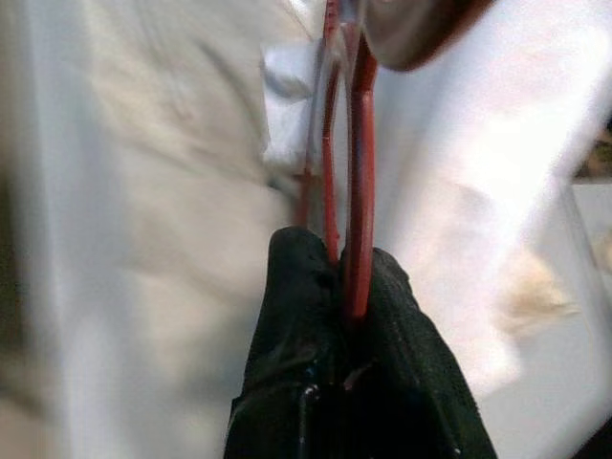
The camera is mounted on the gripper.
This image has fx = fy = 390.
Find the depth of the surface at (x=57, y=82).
21.4 cm

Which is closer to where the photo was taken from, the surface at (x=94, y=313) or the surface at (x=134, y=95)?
the surface at (x=94, y=313)

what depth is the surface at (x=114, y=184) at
20.7 cm

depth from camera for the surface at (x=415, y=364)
5.7 cm

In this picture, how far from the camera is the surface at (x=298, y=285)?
6.8 cm

